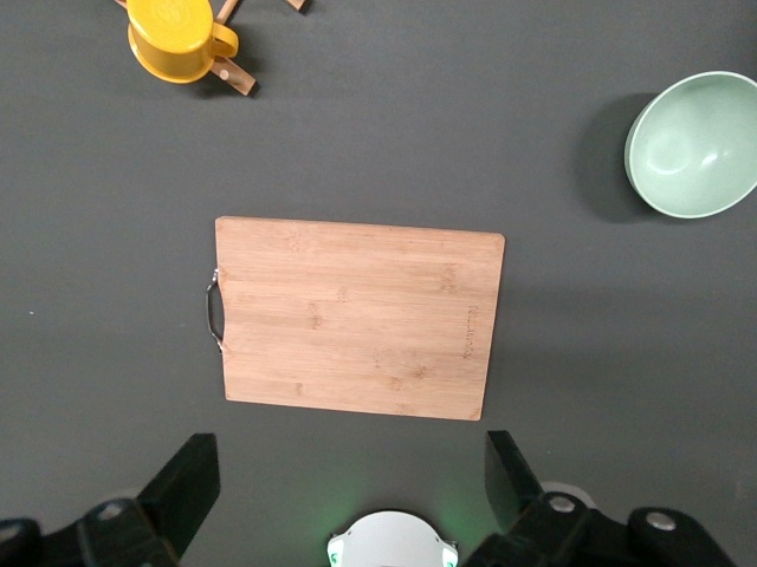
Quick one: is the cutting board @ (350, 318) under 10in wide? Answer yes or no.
no
